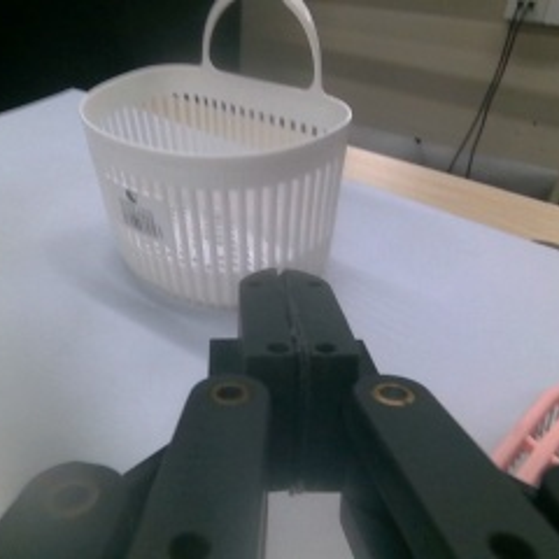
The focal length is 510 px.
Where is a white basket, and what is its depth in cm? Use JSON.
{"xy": [185, 215], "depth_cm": 25.5}
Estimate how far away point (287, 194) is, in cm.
25.1
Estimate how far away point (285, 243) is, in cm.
27.3
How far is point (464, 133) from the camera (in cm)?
138.0
